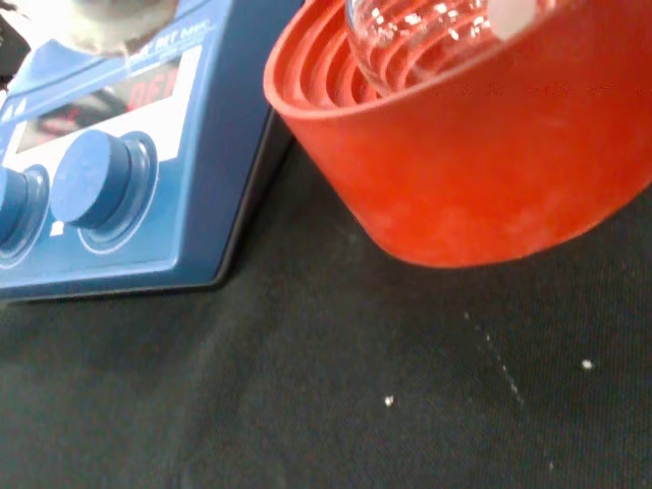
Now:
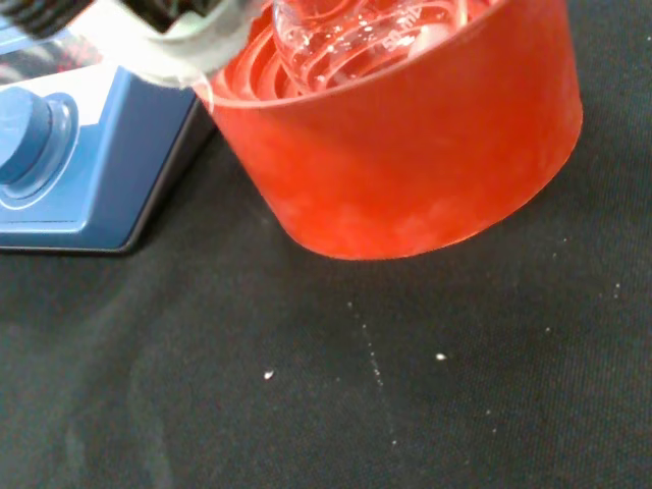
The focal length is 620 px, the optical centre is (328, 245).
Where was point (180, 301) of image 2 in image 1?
[279, 329]
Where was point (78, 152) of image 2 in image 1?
[160, 188]
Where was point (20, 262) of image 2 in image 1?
[111, 306]
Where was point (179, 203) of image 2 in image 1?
[262, 228]
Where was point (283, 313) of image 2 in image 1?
[393, 331]
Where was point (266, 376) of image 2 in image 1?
[386, 402]
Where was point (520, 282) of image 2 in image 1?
out of view
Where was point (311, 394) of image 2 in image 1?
[441, 418]
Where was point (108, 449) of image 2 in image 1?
out of view
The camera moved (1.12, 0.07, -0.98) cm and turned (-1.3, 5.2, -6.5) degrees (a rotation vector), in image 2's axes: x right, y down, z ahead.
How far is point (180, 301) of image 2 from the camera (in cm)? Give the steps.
Match in image 1: (279, 329)
Lens distortion: small
Corrected for the turn = (279, 329) rotated by (1.3, -5.2, 6.5) degrees = (214, 306)
Disparity in x = 214 - 180 = 34 px
Pixels from centre = 214 - 328 = -114 px
Depth = (focal length · move right - pixels from centre · move ahead) / disparity = (620 · 1.12 - (-114) · (-0.98)) / 34 = (694.4 - 111.72) / 34 = 582.68 / 34 = 17.1 cm
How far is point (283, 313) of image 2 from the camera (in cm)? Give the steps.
Match in image 1: (393, 331)
Lens distortion: small
Corrected for the turn = (393, 331) rotated by (1.3, -5.2, 6.5) degrees = (327, 320)
Disparity in x = 327 - 283 = 44 px
Pixels from centre = 327 - 328 = -1 px
Depth = (focal length · move right - pixels from centre · move ahead) / disparity = (620 · 1.12 - (-1) · (-0.98)) / 44 = (694.4 - 0.98) / 44 = 693.42 / 44 = 15.8 cm
